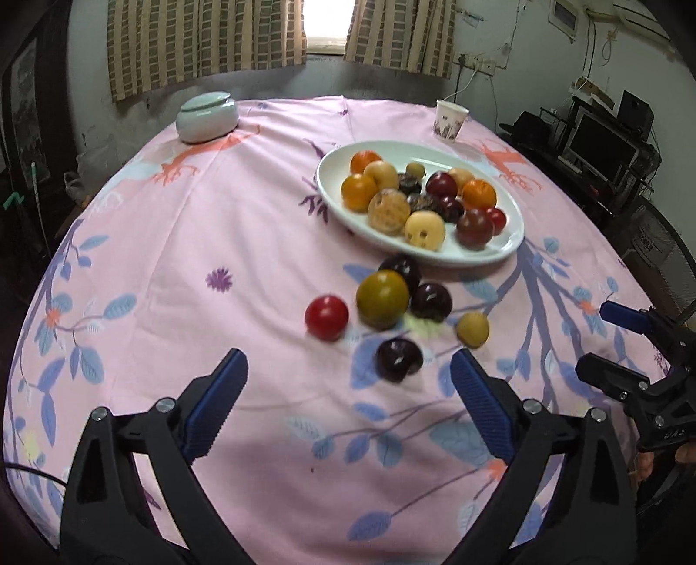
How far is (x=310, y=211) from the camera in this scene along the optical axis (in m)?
0.286

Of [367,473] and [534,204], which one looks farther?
[534,204]

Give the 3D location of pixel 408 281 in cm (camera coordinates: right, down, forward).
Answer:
(4.7, 0.4, 20.7)

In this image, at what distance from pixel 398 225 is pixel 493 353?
142 mm

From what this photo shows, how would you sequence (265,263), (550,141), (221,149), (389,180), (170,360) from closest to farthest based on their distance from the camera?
1. (170,360)
2. (265,263)
3. (389,180)
4. (221,149)
5. (550,141)

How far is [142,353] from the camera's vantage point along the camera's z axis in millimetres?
158

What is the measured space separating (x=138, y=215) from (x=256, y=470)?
1.058ft

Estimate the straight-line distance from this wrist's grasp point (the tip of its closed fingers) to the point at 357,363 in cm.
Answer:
5.4

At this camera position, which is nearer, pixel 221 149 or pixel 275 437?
pixel 275 437

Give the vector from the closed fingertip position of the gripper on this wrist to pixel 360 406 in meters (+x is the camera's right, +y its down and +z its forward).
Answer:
(0.009, 0.049, 0.027)

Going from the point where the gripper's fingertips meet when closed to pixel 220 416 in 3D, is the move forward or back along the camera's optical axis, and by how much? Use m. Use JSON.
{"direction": "back", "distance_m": 0.049}

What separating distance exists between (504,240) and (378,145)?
0.222m

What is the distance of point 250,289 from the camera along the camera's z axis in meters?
0.211

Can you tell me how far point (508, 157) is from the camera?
46.8 centimetres

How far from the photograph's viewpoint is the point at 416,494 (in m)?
0.116

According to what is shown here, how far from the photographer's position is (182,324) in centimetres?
18.1

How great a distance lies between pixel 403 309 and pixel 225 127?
49.5cm

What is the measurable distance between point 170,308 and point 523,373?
30.0 centimetres

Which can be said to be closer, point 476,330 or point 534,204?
point 476,330

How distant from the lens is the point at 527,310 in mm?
221

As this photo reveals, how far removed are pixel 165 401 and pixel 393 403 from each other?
0.137 metres

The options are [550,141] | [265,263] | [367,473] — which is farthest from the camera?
[550,141]

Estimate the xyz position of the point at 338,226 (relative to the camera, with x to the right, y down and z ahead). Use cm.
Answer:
(-1.0, -5.1, 27.3)

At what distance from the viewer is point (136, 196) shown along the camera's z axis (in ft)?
0.950

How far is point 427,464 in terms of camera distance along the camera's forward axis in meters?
0.131

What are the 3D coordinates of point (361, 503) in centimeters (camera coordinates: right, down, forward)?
(0.8, 13.1, 11.2)

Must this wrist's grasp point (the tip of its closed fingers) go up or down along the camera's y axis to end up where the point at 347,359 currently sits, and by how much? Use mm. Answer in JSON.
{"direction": "down", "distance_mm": 23}
